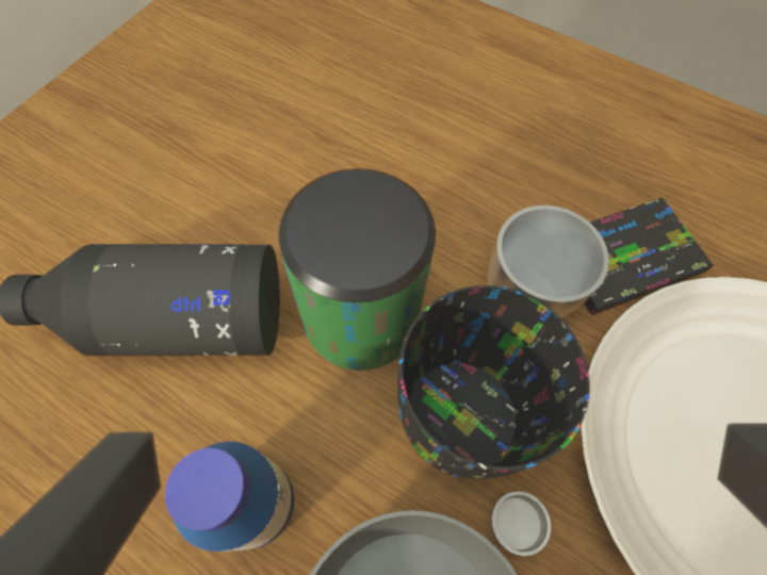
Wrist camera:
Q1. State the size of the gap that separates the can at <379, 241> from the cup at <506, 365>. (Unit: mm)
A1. 10

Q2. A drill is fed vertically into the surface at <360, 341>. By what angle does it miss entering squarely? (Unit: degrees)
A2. 90

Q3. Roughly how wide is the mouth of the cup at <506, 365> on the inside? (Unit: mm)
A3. 80

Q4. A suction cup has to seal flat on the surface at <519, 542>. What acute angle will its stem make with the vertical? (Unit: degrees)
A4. 1

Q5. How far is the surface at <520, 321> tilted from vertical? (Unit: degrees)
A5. 2

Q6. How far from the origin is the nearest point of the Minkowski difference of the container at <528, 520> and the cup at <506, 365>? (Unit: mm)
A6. 13

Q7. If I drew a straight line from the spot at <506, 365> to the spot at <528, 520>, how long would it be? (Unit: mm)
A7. 85

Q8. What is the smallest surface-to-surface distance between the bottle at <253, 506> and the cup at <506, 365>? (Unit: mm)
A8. 64

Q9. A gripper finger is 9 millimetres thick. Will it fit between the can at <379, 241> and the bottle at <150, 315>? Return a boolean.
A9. True

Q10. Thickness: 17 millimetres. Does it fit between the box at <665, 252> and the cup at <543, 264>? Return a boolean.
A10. False

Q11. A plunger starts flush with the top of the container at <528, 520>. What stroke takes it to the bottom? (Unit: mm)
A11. 10

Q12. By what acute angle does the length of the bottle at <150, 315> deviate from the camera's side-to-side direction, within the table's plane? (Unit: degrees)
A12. 1

